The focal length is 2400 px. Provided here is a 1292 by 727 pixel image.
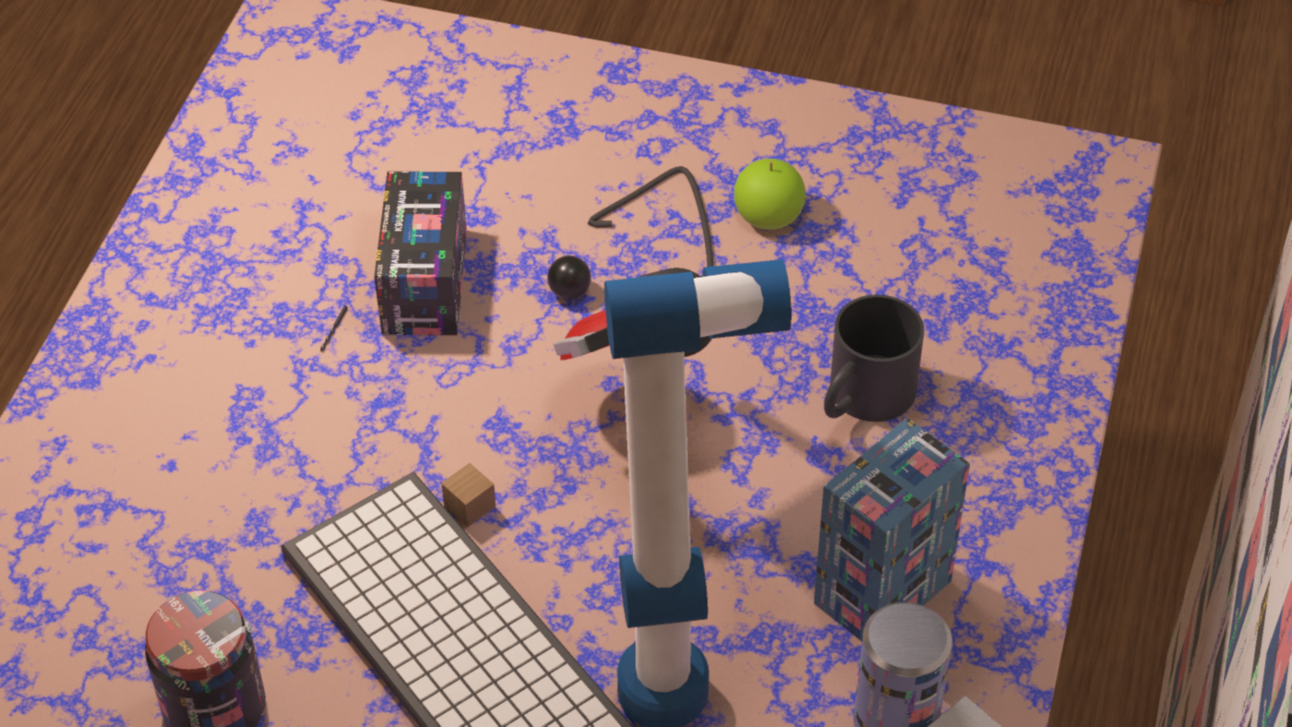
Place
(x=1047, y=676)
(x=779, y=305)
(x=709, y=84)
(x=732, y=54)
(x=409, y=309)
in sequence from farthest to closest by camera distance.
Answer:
1. (x=732, y=54)
2. (x=709, y=84)
3. (x=409, y=309)
4. (x=1047, y=676)
5. (x=779, y=305)

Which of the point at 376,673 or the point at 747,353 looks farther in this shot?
the point at 747,353

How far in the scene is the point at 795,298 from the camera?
7.103 feet

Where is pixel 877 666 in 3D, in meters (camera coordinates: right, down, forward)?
(0.170, 0.223, 1.770)

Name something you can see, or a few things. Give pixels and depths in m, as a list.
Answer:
- jar [204,662]: 1.782 m
- box [421,253]: 2.098 m

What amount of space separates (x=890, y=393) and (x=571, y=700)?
0.396m

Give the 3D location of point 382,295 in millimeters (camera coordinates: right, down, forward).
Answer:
(-230, -59, 2099)

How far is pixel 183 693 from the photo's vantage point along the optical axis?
1.795 m

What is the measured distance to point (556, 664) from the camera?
1.890 metres

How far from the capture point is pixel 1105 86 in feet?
11.673

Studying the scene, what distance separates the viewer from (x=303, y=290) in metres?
2.174

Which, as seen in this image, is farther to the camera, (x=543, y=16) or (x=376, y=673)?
(x=543, y=16)

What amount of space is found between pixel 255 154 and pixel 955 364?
0.697 metres

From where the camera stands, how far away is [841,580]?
1891mm

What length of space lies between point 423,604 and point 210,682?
8.12 inches

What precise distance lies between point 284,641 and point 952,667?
53.4cm

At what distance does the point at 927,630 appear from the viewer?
1783 mm

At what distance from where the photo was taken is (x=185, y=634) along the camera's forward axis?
179.9 cm
